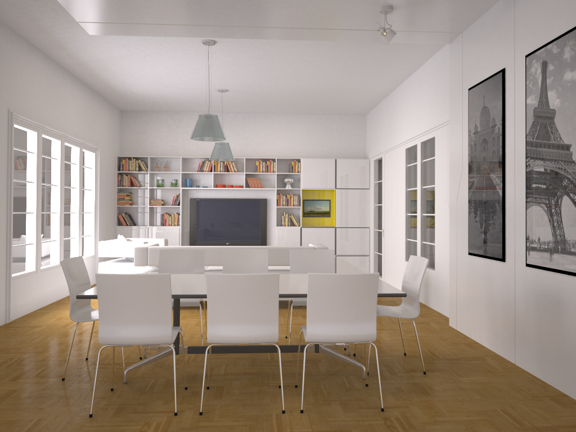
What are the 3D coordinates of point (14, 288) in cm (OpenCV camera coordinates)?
(-332, 101, 605)

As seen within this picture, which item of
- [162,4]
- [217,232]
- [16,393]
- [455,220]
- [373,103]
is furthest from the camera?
[217,232]

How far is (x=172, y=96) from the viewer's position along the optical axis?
30.9ft

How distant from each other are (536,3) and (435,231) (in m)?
3.40

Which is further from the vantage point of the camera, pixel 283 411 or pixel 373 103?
pixel 373 103

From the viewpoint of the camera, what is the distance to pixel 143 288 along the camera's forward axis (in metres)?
3.19

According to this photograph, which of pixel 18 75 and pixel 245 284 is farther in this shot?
pixel 18 75

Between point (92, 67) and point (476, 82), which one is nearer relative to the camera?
point (476, 82)

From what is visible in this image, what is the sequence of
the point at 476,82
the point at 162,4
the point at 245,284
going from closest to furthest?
the point at 245,284
the point at 162,4
the point at 476,82

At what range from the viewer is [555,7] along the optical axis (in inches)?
150

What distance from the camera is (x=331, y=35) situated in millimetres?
5642

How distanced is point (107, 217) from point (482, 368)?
25.3 ft

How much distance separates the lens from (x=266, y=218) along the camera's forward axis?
10.8 m

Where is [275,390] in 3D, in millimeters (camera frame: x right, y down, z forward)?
(-90, 1372, 3708)

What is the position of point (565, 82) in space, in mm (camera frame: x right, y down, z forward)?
(2030, -902, 3655)

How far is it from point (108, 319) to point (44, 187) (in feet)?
14.8

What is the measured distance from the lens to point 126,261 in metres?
8.23

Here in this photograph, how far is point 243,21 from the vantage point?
5225mm

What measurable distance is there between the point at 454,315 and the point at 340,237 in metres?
5.06

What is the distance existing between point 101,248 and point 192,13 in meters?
4.49

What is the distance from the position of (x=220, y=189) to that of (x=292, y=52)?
4.65 meters

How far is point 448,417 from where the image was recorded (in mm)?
3233

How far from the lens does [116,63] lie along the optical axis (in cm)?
735
